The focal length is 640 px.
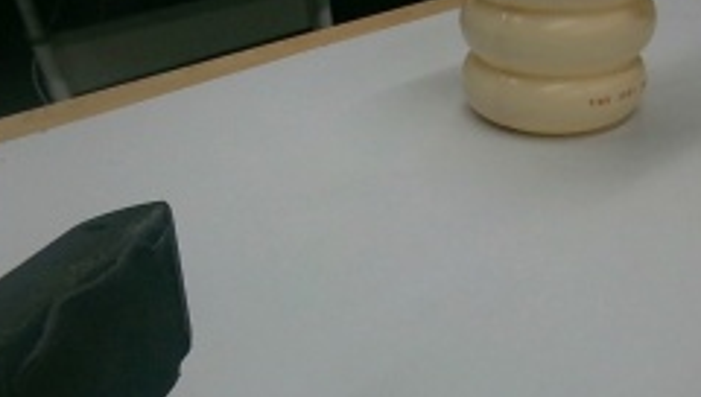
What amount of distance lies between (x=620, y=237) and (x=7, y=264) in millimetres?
259

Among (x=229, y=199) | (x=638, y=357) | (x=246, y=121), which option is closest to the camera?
(x=638, y=357)

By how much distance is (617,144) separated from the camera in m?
0.324

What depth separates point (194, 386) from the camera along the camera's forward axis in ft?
0.693

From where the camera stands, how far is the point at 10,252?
29.6 cm

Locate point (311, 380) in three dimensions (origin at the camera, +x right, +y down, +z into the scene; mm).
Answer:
(-13, 60, 207)

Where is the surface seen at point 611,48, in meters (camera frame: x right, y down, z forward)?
(0.129, -0.074, 0.304)

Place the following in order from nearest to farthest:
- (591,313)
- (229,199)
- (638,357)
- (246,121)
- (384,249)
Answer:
(638,357) → (591,313) → (384,249) → (229,199) → (246,121)

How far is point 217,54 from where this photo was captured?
1.906m

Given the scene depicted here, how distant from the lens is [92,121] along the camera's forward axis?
42.3 centimetres

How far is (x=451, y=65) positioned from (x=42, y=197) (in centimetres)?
26.9

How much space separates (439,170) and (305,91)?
0.479 ft

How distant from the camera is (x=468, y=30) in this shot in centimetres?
33.7

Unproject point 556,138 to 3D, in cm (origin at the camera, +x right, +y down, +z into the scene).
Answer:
(11.2, -3.3, 33.7)

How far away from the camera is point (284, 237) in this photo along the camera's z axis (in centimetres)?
28.2

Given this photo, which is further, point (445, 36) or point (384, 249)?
point (445, 36)

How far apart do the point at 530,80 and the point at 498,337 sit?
16.0cm

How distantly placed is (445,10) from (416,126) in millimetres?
288

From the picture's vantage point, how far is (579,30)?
0.984 ft

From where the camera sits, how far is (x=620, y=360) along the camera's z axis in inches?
7.72

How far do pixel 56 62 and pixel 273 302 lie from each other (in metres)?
1.625

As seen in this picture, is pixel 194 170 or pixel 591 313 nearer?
pixel 591 313
